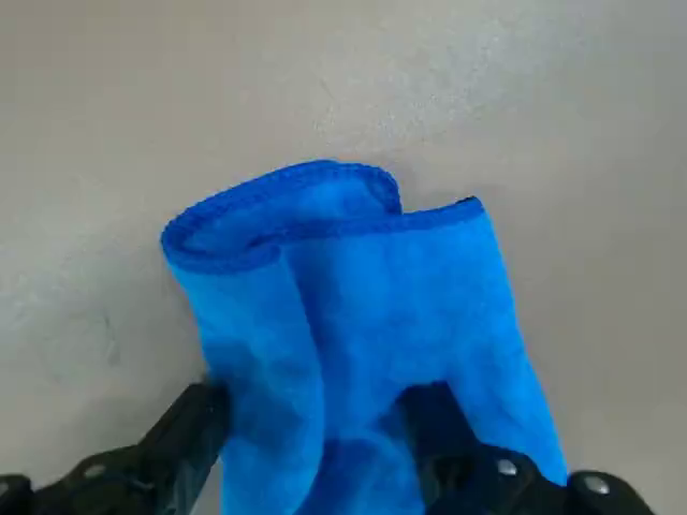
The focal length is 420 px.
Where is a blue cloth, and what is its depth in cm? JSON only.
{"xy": [335, 300], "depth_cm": 13.2}
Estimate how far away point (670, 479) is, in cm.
17.7
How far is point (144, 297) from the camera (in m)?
0.151
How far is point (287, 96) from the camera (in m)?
0.143
